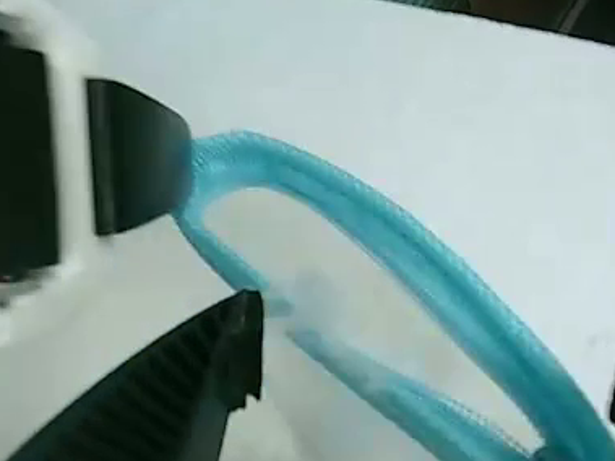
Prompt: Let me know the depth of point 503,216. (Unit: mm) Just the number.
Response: 371

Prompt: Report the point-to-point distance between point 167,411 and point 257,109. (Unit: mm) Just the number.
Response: 384

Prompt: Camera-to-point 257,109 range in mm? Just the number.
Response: 472

